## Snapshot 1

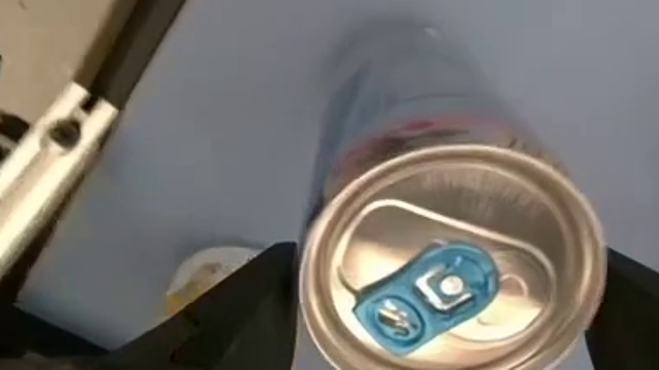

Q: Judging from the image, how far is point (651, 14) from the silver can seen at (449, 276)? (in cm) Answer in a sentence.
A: A straight line from point (651, 14) to the silver can seen at (449, 276) would be 16.2 cm long.
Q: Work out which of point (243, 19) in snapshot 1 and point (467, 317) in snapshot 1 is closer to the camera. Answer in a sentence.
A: Looking at point (243, 19) in snapshot 1 and point (467, 317) in snapshot 1, the camera sits closer to point (467, 317) in snapshot 1.
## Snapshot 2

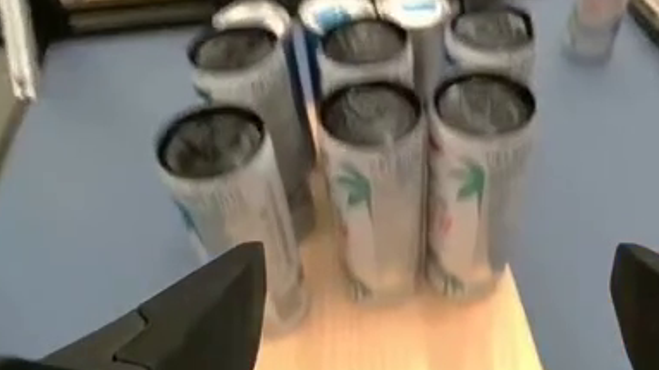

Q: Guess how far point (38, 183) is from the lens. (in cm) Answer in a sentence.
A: The distance between the lens and point (38, 183) is 57.0 cm.
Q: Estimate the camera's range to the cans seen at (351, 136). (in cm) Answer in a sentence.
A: In this image, the depth of the cans seen at (351, 136) is roughly 28.1 cm.
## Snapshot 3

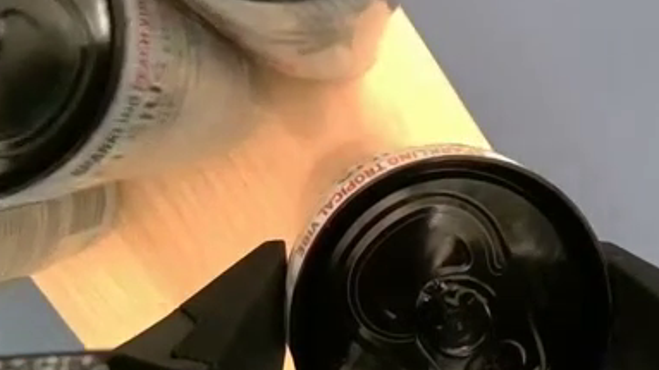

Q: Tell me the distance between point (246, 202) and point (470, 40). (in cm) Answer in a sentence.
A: From point (246, 202) to point (470, 40) it is 15.1 cm.
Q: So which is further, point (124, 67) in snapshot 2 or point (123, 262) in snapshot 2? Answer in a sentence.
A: Of point (124, 67) in snapshot 2 and point (123, 262) in snapshot 2, the camera is farther from point (124, 67) in snapshot 2.
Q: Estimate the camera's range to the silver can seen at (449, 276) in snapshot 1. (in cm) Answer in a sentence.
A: The distance from the camera to the silver can seen at (449, 276) in snapshot 1 comes out to 8.8 cm.
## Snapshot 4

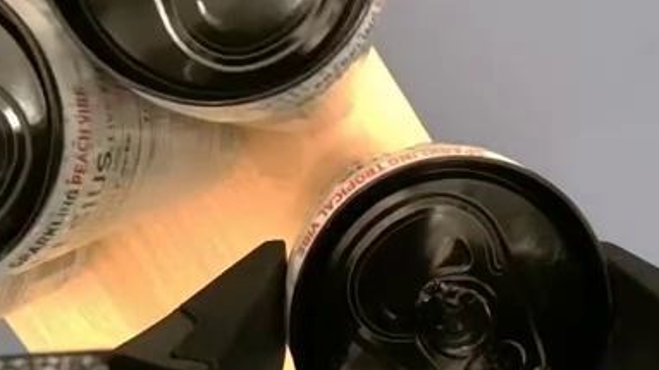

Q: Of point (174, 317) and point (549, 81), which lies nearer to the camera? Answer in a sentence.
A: Out of point (174, 317) and point (549, 81), closest to the camera is point (174, 317).
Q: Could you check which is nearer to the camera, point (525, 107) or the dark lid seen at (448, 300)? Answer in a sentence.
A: Between the dark lid seen at (448, 300) and point (525, 107), the nearer to the camera turns out to be the dark lid seen at (448, 300).
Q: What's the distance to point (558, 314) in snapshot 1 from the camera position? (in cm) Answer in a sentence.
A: From where the picture was taken, point (558, 314) in snapshot 1 is about 8.9 cm away.
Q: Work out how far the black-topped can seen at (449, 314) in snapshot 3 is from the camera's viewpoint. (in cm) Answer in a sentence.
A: By my estimate, the black-topped can seen at (449, 314) in snapshot 3 is 9.5 cm from the camera.
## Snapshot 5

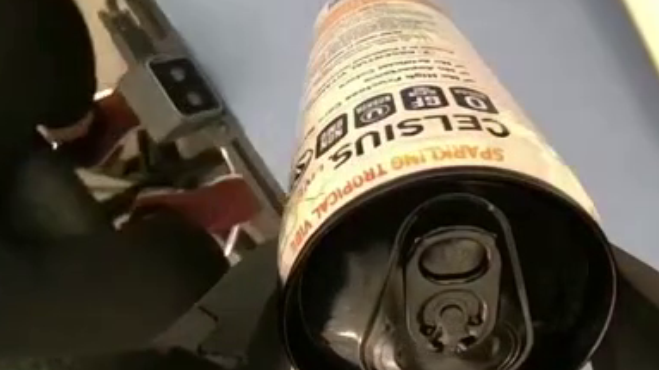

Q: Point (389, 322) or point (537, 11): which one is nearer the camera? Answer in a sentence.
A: Of point (389, 322) and point (537, 11), nearest the camera position is point (389, 322).
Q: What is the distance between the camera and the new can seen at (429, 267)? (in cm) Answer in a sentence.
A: In this image, the depth of the new can seen at (429, 267) is roughly 8.8 cm.
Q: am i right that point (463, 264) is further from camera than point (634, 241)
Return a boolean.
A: False
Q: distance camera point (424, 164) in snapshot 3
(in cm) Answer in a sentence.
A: The depth at point (424, 164) in snapshot 3 is 9.6 cm.
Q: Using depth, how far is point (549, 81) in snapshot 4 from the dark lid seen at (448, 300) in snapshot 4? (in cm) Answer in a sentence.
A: The segment joining point (549, 81) in snapshot 4 and the dark lid seen at (448, 300) in snapshot 4 has a length of 24.1 cm.
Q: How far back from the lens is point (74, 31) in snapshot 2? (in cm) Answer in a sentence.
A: Point (74, 31) in snapshot 2 appears at a camera distance of 75.1 cm.
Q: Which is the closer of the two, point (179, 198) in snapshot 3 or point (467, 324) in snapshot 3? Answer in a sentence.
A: Point (179, 198) in snapshot 3 and point (467, 324) in snapshot 3 differ in depth, and the closer of them is point (467, 324) in snapshot 3.
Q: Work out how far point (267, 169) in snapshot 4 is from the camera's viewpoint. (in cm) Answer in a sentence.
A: From where the picture was taken, point (267, 169) in snapshot 4 is about 25.2 cm away.
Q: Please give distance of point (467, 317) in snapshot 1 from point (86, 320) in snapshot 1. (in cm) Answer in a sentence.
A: The direct distance between point (467, 317) in snapshot 1 and point (86, 320) in snapshot 1 works out to 22.0 cm.
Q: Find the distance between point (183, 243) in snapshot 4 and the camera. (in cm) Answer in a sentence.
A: By my estimate, point (183, 243) in snapshot 4 is 25.7 cm from the camera.
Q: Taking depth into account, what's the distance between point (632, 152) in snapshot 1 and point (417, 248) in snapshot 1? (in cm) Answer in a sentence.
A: Between point (632, 152) in snapshot 1 and point (417, 248) in snapshot 1, the distance is 16.8 cm.
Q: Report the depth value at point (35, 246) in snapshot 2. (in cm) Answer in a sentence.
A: The distance from the camera to point (35, 246) in snapshot 2 is 51.2 cm.
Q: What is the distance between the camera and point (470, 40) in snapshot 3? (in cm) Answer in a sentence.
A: By my estimate, point (470, 40) in snapshot 3 is 30.0 cm from the camera.
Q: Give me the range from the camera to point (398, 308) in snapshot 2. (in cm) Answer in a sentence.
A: The distance between the lens and point (398, 308) in snapshot 2 is 38.9 cm.
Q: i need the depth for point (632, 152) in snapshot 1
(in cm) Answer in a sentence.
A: Point (632, 152) in snapshot 1 lies at roughly 21.5 cm from the camera.
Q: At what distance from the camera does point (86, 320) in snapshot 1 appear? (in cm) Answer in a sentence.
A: The range from the camera to point (86, 320) in snapshot 1 is 26.3 cm.
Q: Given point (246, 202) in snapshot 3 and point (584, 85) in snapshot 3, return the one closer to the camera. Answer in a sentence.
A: Between point (246, 202) in snapshot 3 and point (584, 85) in snapshot 3, the one more in the foreground is point (246, 202) in snapshot 3.
